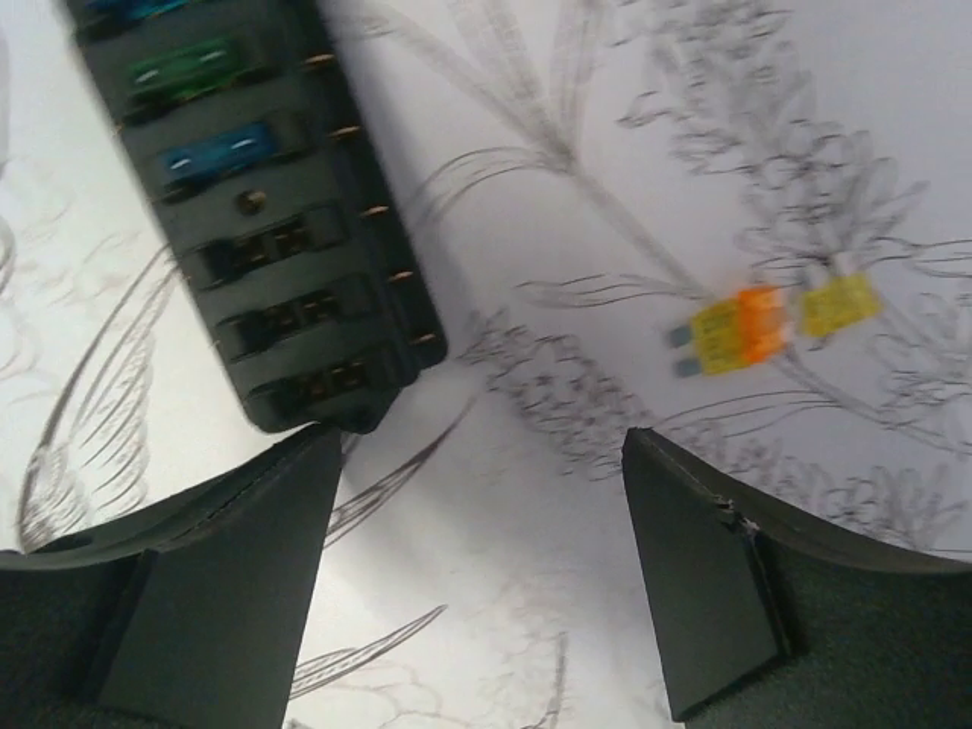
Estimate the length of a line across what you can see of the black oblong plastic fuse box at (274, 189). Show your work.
True size ≈ 5.1 cm
Opposite edges: (168, 237), (373, 146)
Size in pixels = √((373 − 168)² + (237 − 146)²) = 224 px
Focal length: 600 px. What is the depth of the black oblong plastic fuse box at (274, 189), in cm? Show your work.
Depth = focal length × true size ÷ size in pixels = 600 × 5.1 ÷ 224 = 13.7 cm
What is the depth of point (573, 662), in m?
0.178
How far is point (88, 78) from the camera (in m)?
0.125
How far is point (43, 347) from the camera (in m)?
0.144
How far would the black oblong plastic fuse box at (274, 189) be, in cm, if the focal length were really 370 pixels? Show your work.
Depth = focal length × true size ÷ size in pixels = 370 × 5.1 ÷ 224 = 8.4 cm
